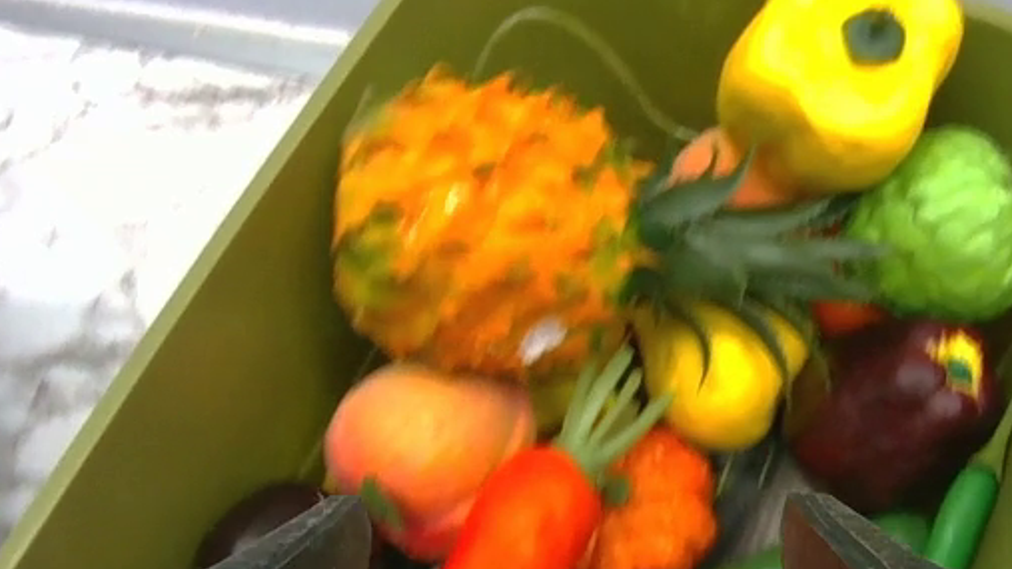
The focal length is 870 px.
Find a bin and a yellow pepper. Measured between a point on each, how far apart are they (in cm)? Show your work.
Bin: pixel (206, 424), depth: about 29.1 cm
Yellow pepper: pixel (841, 58), depth: about 28.1 cm
Gap across the image: about 24.3 cm
Depth gap = 29.1 - 28.1 = 1.0 cm
Straight-line distance = sqrt(gap across the image^2 + depth gap^2) = sqrt(24.3^2 + 1.0^2) = 24.3 cm
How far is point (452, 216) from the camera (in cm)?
25.4
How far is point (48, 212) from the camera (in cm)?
49.2
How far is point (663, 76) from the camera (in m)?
0.381
